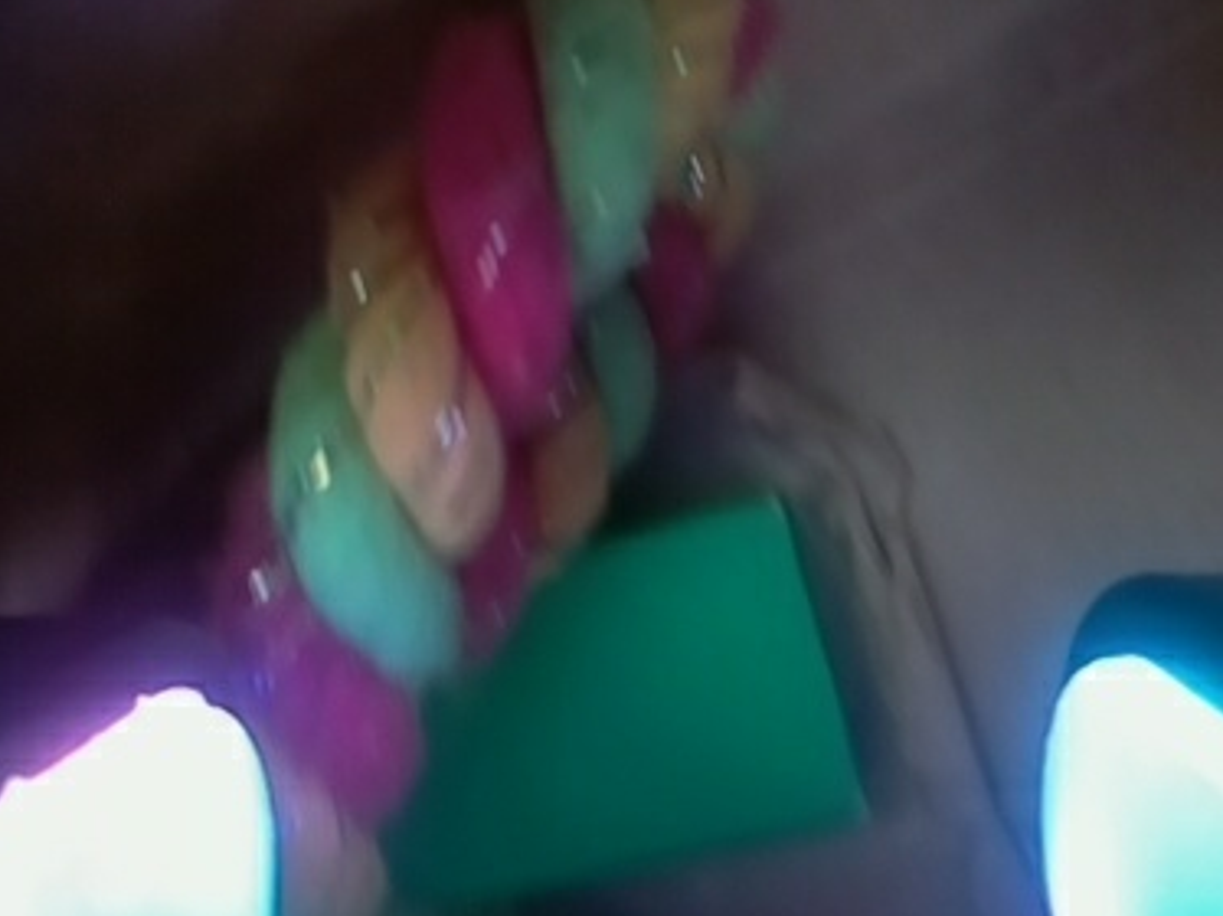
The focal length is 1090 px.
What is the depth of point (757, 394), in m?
0.11
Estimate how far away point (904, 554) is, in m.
0.11
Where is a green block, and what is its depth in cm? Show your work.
Pixel: (655, 721)
Opposite edges: (565, 572), (636, 871)
Size in pixels = sqrt((636 - 565)^2 + (871 - 572)^2) = 307 px
True size ≈ 2.8 cm
Distance = focal length * true size / size in pixels = 1090 * 2.8 / 307 = 9.9 cm
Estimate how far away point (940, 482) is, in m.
0.11
